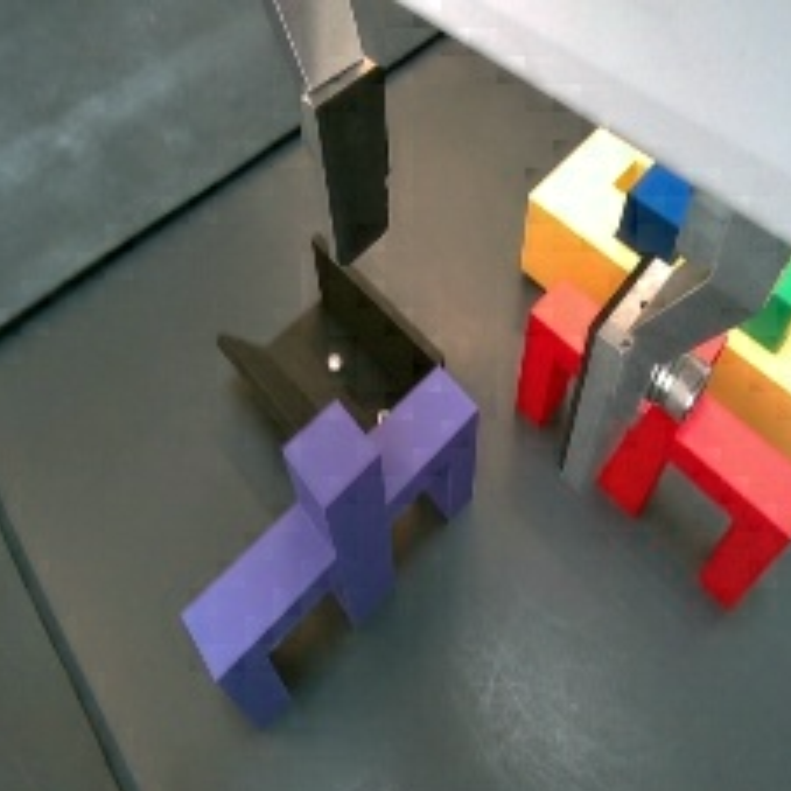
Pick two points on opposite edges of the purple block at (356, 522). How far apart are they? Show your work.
True size ≈ 9.7 cm
Endpoints: (315, 417), (384, 593)
Apparent size = √((384 − 315)² + (593 − 417)²) = 189 px
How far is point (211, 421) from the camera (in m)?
0.36
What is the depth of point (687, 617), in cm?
30.4
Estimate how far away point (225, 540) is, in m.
0.33
